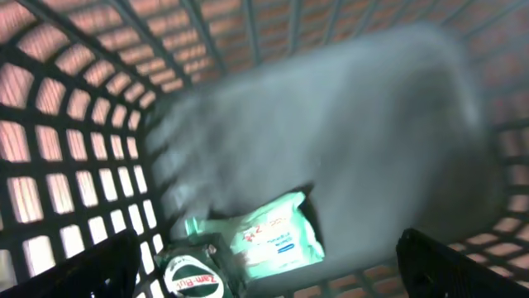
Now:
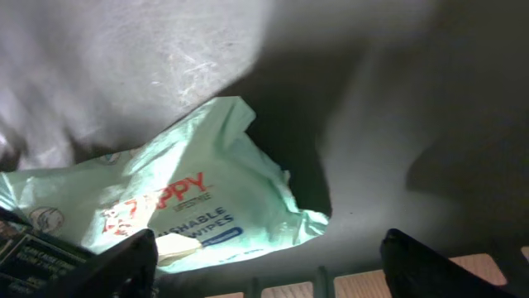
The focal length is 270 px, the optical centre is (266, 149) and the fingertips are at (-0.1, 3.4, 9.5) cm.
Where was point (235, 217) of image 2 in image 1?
[293, 238]
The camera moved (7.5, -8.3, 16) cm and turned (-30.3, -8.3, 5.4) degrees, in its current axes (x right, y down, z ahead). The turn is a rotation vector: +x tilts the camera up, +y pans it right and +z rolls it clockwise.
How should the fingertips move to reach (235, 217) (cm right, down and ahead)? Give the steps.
In image 1: (293, 238)
Lens distortion: small
Corrected for the turn = (293, 238) rotated by (30.3, 8.3, -5.4) degrees = (334, 87)
Shift in y = 87 − 217 = -130 px
Pixels from centre = 87 − 149 = -62 px
Depth = (focal length × move down − pixels from centre × move ahead) / shift = (270 × (-8.3) − (-62) × 16) / (-130) = (-2241 − (-992)) / (-130) = -1249 / (-130) = 9.6 cm
Right of the camera = (x − centre x) × depth / focal length = (235 − 266) × 9.6 / 270 = -1.1 cm
Down from the camera = (y − centre y) × depth / focal length = (217 − 149) × 9.6 / 270 = 2.4 cm
Offset = (right, down, depth) − fingertips = (-1.1, 2.4, 9.6) − (-0.1, 3.4, 9.5) = (-1.0, -1.0, 0.1) cm
Between the fingers? maybe
